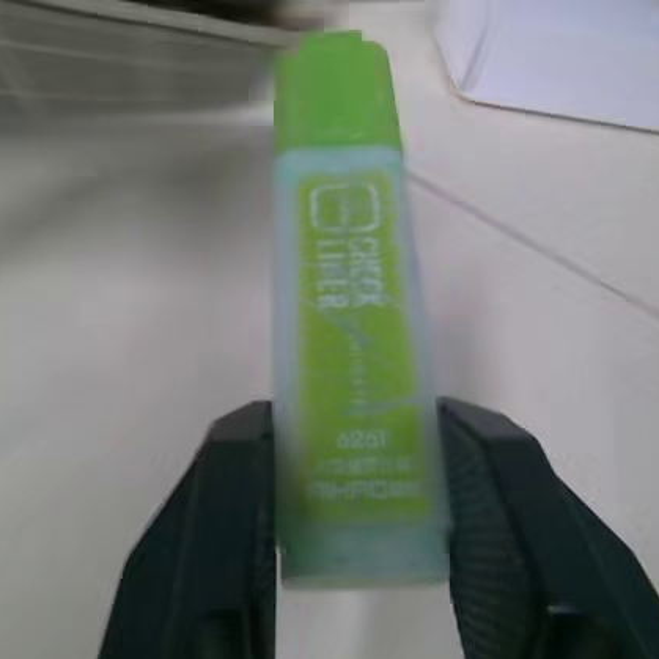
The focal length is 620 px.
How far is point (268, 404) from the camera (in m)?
0.091
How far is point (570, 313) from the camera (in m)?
0.245
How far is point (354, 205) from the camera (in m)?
0.102
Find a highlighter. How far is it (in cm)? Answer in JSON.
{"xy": [353, 378], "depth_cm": 8.8}
